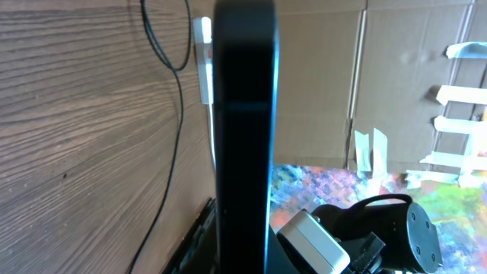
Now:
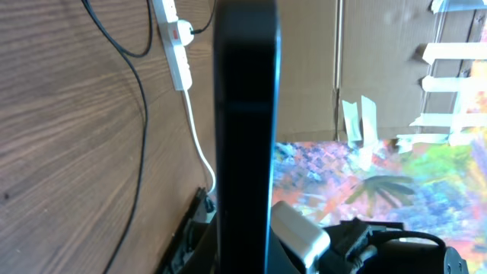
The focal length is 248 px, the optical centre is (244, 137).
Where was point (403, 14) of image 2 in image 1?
[419, 56]
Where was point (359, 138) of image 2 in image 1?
[369, 168]
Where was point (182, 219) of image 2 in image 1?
[192, 225]
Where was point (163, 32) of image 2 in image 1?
[198, 51]
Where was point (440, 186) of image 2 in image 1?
[447, 226]
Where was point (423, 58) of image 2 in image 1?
[436, 98]
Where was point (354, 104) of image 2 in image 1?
[366, 135]
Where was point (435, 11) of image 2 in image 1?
[450, 57]
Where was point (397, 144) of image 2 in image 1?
[406, 179]
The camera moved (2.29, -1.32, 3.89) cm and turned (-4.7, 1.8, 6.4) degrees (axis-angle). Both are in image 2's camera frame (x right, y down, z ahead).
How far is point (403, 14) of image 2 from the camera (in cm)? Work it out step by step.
Match in image 1: (419, 56)
Lens distortion: small
Without the rotation = (419, 56) rotated by (4.7, -1.8, -6.4) degrees = (402, 16)
Disparity in y = 16 - 14 = 2 px, too small to triangulate
Depth ≈ 77.3 cm
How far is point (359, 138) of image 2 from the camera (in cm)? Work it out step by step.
Match in image 1: (369, 168)
Lens distortion: small
Without the rotation = (369, 168) rotated by (4.7, -1.8, -6.4) degrees = (360, 134)
Disparity in y = 134 - 138 = -4 px, too small to triangulate
Depth ≈ 98.6 cm
